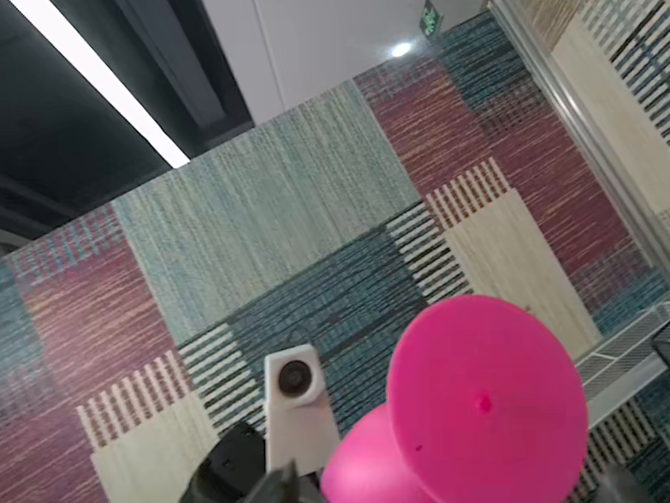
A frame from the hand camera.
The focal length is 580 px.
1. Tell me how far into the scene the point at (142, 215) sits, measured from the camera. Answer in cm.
89.3
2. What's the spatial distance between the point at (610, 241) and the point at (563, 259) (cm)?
8.7
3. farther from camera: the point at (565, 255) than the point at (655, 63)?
yep
